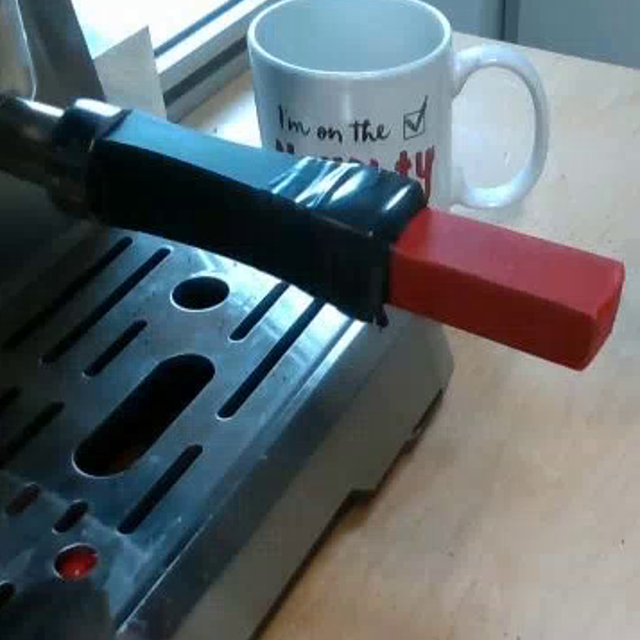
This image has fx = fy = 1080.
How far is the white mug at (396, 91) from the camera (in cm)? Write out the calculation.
True size ~ 13.2 cm
Edges: (247, 40), (547, 144)
Apparent size = sqrt((547 - 247)**2 + (144 - 40)**2) = 318 px
Depth = focal length * true size / apparent size = 1080 * 13.2 / 318 = 44.8 cm
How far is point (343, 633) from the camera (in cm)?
33.5
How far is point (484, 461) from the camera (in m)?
0.392
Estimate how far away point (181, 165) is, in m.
0.233
